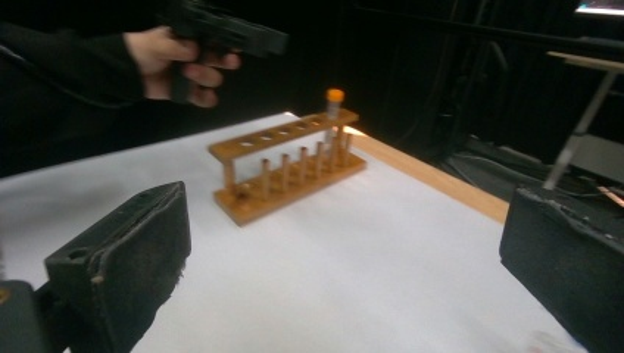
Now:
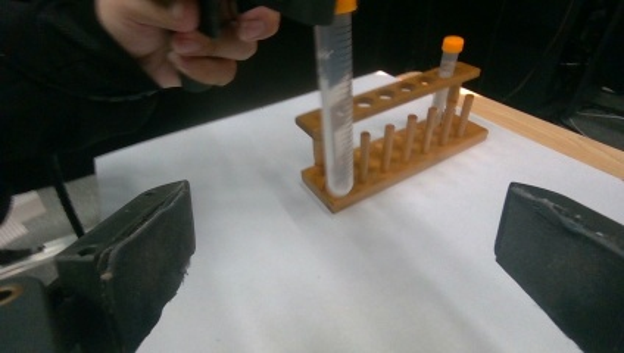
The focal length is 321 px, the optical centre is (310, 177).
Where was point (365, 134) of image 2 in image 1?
[265, 161]
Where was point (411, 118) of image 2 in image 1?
[303, 149]
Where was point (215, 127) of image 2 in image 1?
[131, 154]
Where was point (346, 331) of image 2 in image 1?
[245, 316]
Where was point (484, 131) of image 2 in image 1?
[364, 162]
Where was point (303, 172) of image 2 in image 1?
[214, 193]
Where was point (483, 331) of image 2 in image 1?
[349, 306]
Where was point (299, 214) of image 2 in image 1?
[210, 228]
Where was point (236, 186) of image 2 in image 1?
hidden
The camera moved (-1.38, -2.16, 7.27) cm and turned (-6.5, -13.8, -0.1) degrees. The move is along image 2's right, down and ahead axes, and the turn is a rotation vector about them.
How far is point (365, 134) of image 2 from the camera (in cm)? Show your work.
In image 1: (265, 161)
Lens distortion: small
Without the rotation = (265, 161) rotated by (6.5, 13.8, 0.1) degrees = (343, 124)
Disparity in x = 343 − 365 = -22 px
Pixels from centre = 343 − 310 = 33 px
Depth = (focal length × move right − pixels from centre × move ahead) / disparity = (321 × (-1.38) − 33 × 7.27) / (-22) = (-442.98 − 239.91) / (-22) = -682.89 / (-22) = 31.0 cm
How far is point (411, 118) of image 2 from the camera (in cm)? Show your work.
In image 1: (303, 149)
Lens distortion: small
Without the rotation = (303, 149) rotated by (6.5, 13.8, 0.1) degrees = (382, 111)
Disparity in x = 382 − 411 = -29 px
Pixels from centre = 382 − 310 = 72 px
Depth = (focal length × move right − pixels from centre × move ahead) / disparity = (321 × (-1.38) − 72 × 7.27) / (-29) = (-442.98 − 523.44) / (-29) = -966.42 / (-29) = 33.3 cm
